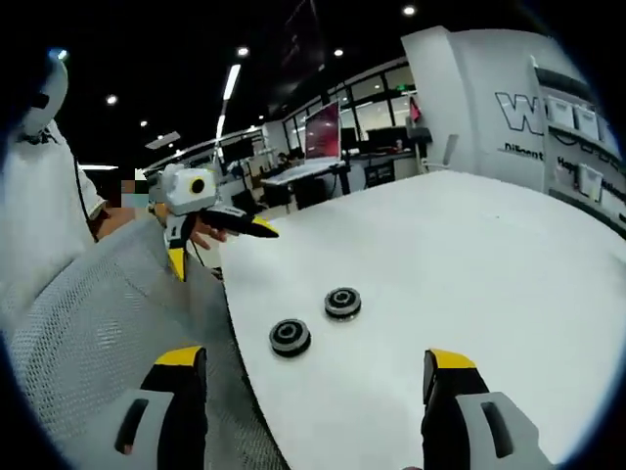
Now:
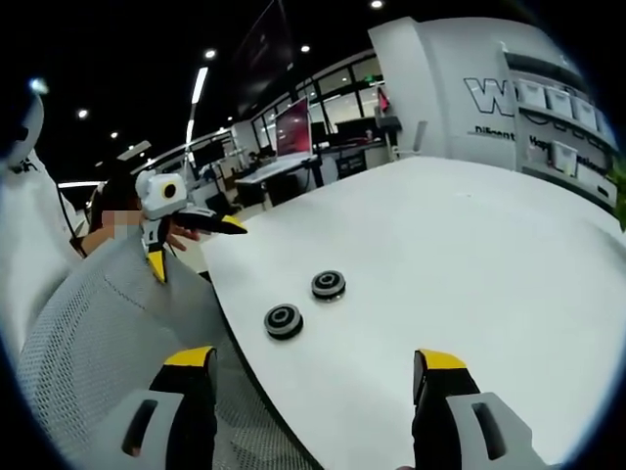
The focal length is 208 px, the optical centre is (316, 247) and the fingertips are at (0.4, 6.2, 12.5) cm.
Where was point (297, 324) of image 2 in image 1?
[304, 342]
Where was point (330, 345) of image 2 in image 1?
[337, 364]
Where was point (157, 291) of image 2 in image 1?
[173, 288]
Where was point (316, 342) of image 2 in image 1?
[323, 360]
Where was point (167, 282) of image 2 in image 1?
[186, 281]
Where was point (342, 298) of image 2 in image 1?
[356, 318]
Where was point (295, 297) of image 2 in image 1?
[306, 312]
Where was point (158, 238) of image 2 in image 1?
[182, 234]
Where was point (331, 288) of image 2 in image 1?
[345, 307]
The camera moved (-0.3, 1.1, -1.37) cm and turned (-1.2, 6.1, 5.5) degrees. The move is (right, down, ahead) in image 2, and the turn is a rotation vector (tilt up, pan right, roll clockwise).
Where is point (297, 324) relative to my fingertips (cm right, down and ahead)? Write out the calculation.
In image 1: (304, 342)
Lens distortion: too large to triangulate
Estimated depth: about 20.6 cm
Right of the camera: about -1.9 cm
Down from the camera: about 8.0 cm
From the fingertips = (right, down, depth) - fingertips = (-1.9, 8.0, 20.6) - (0.4, 6.2, 12.5) = (-2.3, 1.8, 8.1) cm
Between the fingers? no
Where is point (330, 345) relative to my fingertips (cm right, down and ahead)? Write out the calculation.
In image 1: (337, 364)
Lens distortion: too large to triangulate
Estimated depth: about 18.8 cm
Right of the camera: about 1.4 cm
Down from the camera: about 9.6 cm
From the fingertips = (right, down, depth) - fingertips = (1.4, 9.6, 18.8) - (0.4, 6.2, 12.5) = (1.0, 3.4, 6.3) cm
Between the fingers? no
